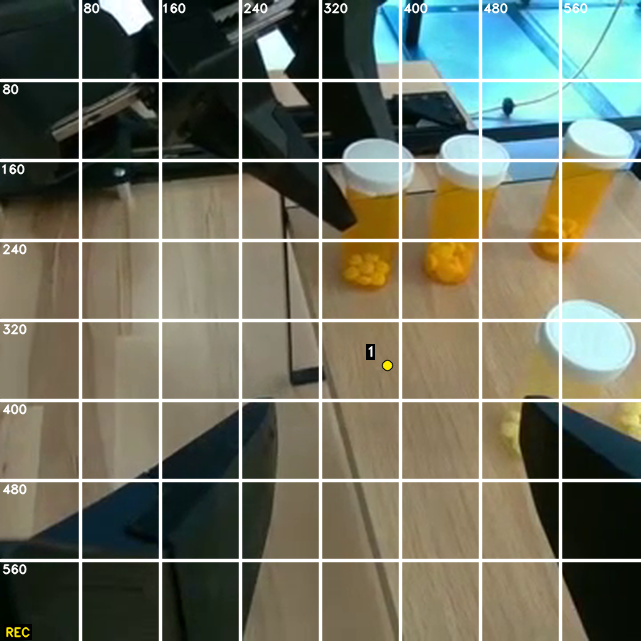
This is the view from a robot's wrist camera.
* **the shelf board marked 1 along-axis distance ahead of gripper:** 11.3 centimetres
